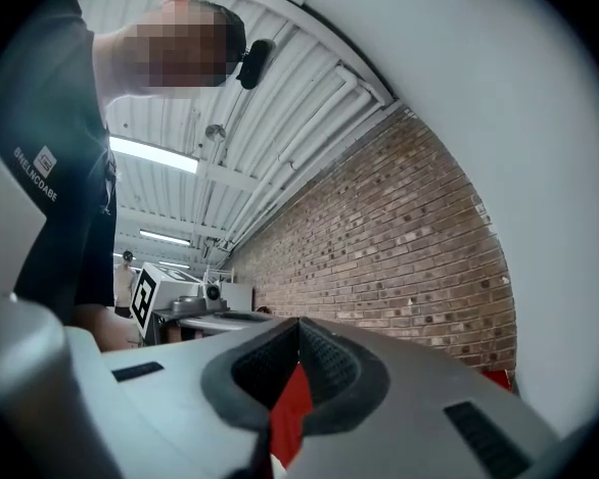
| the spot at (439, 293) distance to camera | 59 centimetres |
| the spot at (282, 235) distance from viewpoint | 194 centimetres |
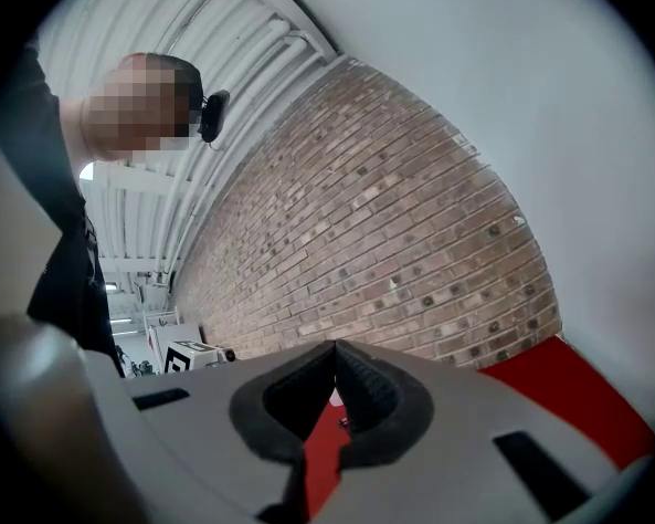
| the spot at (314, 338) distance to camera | 77 centimetres |
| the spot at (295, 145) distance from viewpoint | 86 centimetres |
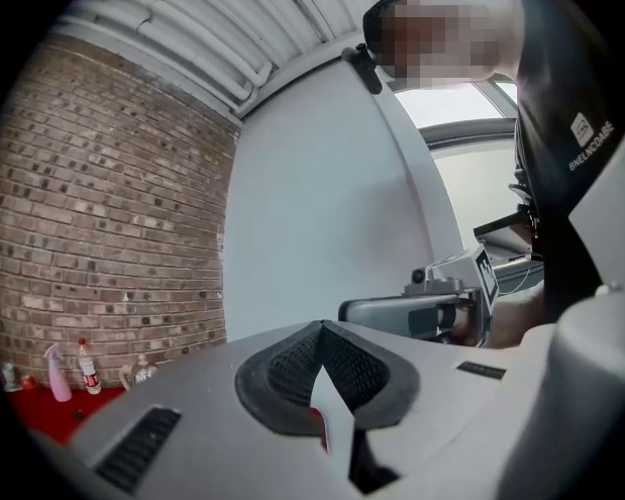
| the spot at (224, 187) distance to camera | 94 centimetres |
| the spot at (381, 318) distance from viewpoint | 10 centimetres |
